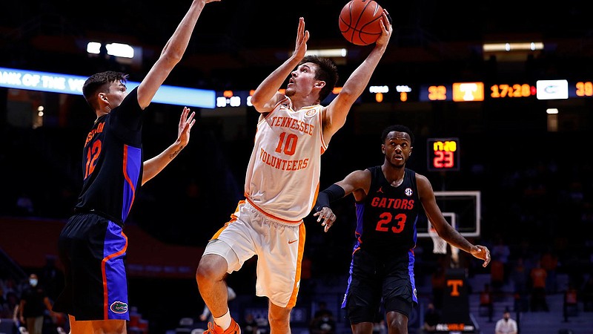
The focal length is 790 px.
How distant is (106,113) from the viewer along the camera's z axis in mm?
6109

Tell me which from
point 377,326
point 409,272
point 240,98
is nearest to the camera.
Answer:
point 409,272

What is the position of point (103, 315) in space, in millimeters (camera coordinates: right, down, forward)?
(-1313, 1010, 5375)

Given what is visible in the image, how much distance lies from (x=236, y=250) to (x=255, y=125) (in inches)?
927

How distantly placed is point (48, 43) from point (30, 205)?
824cm

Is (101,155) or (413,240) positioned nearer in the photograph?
(101,155)

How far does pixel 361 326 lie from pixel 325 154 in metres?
22.6

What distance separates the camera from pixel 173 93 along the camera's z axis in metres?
25.7

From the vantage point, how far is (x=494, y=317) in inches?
802

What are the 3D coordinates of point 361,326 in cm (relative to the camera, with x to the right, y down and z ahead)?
(60, 147, 725)

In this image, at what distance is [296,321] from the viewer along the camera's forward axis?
19.4m

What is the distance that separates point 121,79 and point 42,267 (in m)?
18.6

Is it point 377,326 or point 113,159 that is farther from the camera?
point 377,326

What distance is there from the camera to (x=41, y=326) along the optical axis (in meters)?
16.7

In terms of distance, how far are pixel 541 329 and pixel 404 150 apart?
13.2m

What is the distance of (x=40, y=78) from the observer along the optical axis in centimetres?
2339

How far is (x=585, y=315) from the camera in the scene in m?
19.5

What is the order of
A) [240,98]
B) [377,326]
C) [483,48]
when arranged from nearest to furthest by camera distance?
[377,326], [240,98], [483,48]

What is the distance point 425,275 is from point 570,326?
4.72 m

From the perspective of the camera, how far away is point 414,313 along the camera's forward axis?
19016mm

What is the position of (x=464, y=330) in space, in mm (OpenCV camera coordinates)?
(3437, 3346, 16188)

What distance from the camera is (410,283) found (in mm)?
7453

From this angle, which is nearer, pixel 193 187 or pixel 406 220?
pixel 406 220
